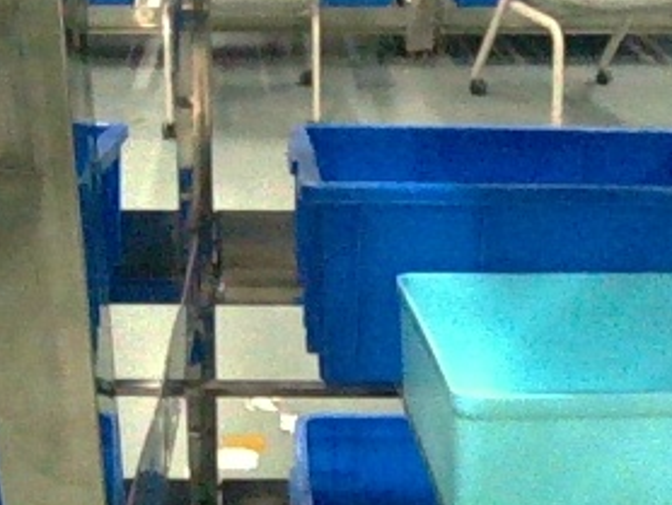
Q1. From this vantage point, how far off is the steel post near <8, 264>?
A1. 28.7cm

